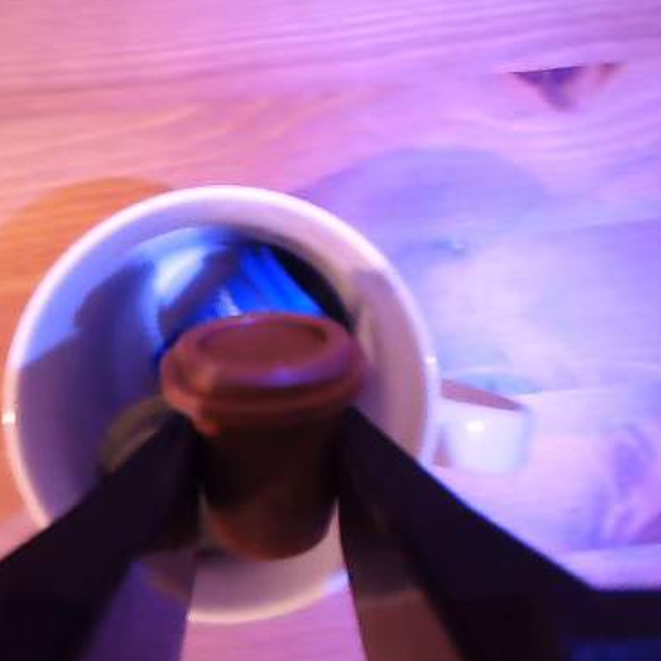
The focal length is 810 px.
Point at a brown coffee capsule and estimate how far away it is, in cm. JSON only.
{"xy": [264, 381], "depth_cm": 10.8}
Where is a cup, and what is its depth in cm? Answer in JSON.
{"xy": [180, 264], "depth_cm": 21.4}
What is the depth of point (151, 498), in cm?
9.6
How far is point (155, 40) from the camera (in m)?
0.235
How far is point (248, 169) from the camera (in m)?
0.235
